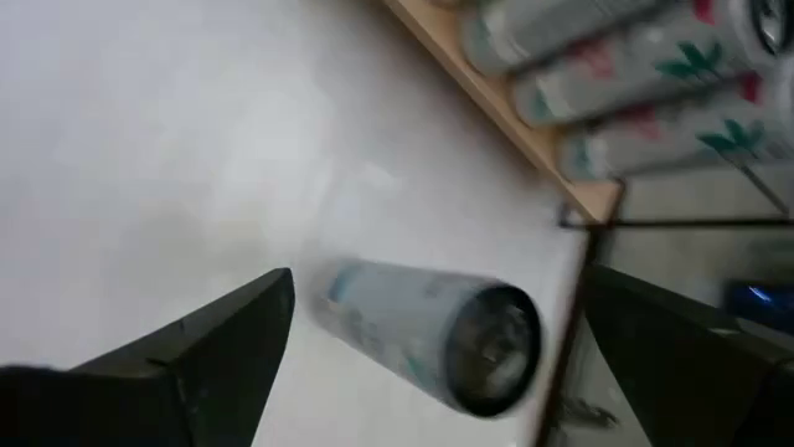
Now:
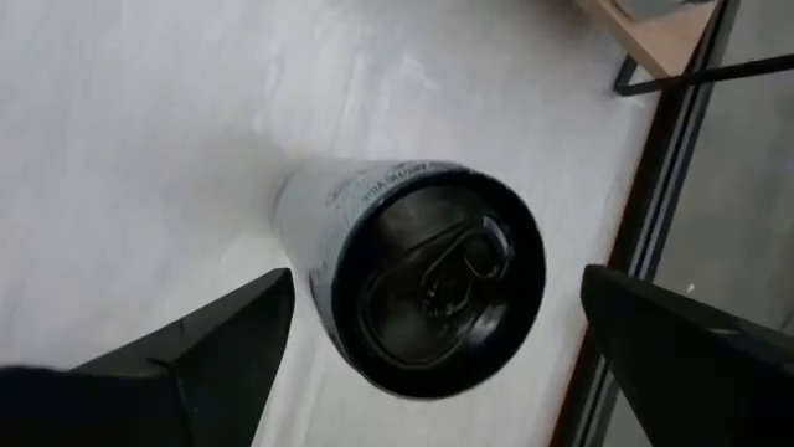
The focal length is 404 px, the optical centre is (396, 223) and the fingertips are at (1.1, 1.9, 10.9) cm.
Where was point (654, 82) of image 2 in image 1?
[584, 223]
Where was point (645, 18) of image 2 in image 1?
[576, 180]
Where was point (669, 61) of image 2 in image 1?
[594, 210]
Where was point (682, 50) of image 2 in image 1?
[601, 206]
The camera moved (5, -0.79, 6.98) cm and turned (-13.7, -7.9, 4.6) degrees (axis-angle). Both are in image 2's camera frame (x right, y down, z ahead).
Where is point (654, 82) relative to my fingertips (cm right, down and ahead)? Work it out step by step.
In image 1: (584, 223)
Lens distortion: small, but the shift is too small to rely on once the turn is undone
Depth by eye ≈ 27.6 cm
Right of the camera ≈ 17.9 cm
Down from the camera ≈ -9.7 cm
From the fingertips = (right, down, depth) - fingertips = (17.9, -9.7, 27.6) - (1.1, 1.9, 10.9) = (16.8, -11.6, 16.7) cm
If I closed now, would that point be between the fingertips? no
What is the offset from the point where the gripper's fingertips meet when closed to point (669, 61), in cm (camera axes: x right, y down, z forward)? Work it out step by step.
In image 1: (594, 210)
Lens distortion: small, but the shift is too small to rely on once the turn is undone
Depth by eye ≈ 25.8 cm
Right of the camera ≈ 17.7 cm
Down from the camera ≈ -10.5 cm
From the fingertips = (right, down, depth) - fingertips = (17.7, -10.5, 25.8) - (1.1, 1.9, 10.9) = (16.6, -12.4, 14.9) cm
If I closed now, would that point be between the fingertips? no
